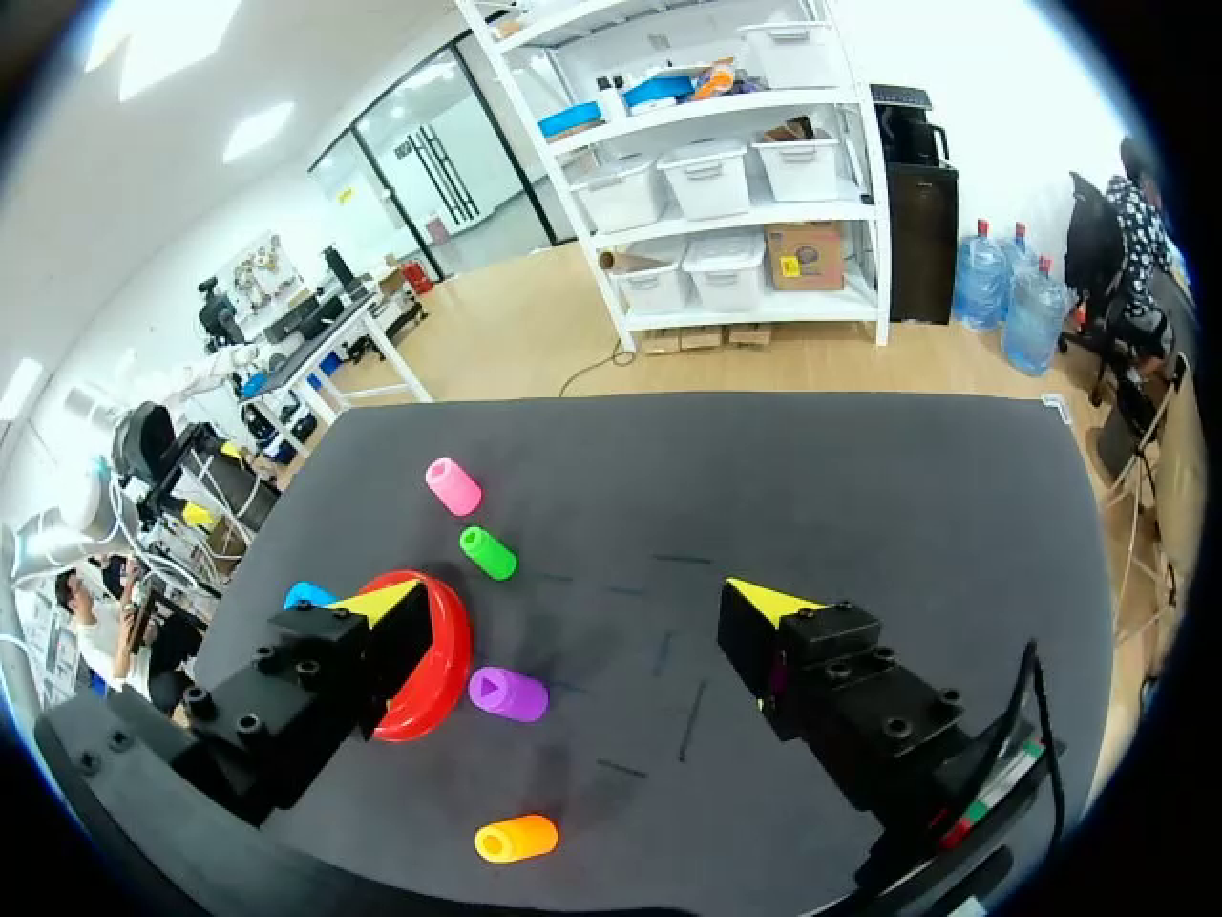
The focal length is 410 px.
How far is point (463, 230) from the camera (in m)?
3.416
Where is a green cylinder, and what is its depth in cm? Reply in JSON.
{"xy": [493, 558], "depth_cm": 31.8}
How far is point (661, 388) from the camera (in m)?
1.528
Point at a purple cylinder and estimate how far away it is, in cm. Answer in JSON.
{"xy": [503, 692], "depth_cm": 21.3}
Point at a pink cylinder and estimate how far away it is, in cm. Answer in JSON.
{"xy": [447, 478], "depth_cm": 38.2}
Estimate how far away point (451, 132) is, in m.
2.559
